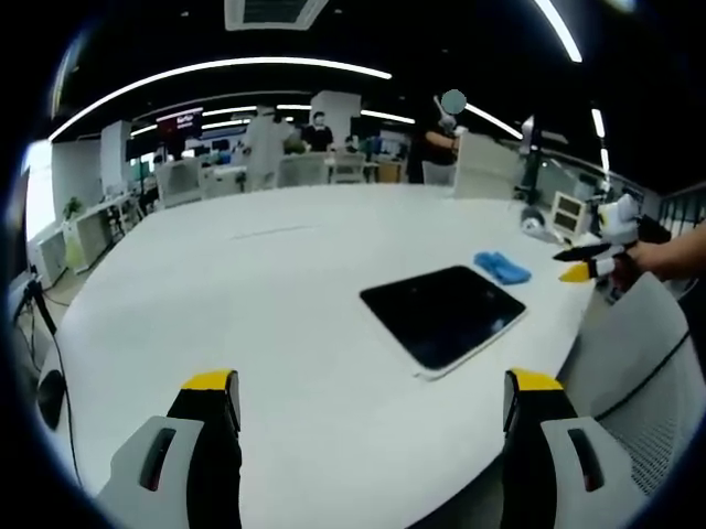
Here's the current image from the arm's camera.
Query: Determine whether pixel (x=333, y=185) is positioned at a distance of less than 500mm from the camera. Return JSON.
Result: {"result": false}
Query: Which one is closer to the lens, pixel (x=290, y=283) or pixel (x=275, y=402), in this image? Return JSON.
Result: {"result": "pixel (x=275, y=402)"}
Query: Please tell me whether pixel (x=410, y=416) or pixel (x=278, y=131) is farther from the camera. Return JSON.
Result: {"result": "pixel (x=278, y=131)"}
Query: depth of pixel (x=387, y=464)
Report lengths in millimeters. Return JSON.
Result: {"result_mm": 131}
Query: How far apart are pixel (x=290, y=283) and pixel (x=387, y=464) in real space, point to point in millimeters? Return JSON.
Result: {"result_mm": 278}
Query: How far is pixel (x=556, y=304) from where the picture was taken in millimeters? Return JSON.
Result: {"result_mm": 328}
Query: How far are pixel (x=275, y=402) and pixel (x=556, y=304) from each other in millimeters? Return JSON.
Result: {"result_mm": 470}
